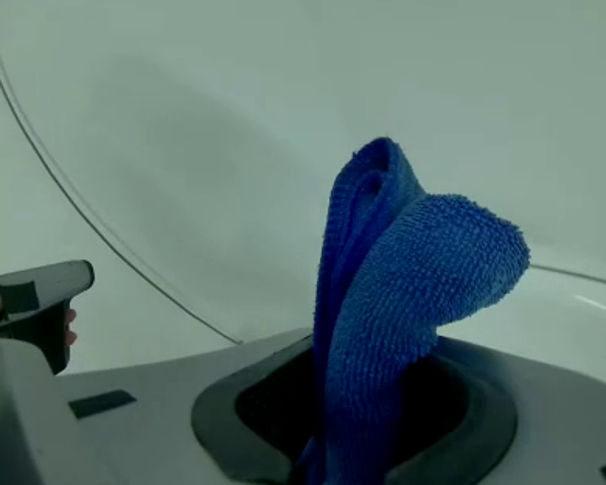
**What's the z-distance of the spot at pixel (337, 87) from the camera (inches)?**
roughly 24.6 inches

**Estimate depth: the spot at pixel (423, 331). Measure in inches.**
roughly 2.5 inches

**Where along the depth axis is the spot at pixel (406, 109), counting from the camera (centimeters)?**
roughly 49.7 centimeters

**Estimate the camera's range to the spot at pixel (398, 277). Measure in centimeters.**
roughly 6.7 centimeters

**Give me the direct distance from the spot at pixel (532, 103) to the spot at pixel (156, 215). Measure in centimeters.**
roughly 79.9 centimeters

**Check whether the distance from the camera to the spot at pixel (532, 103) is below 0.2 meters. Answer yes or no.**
no

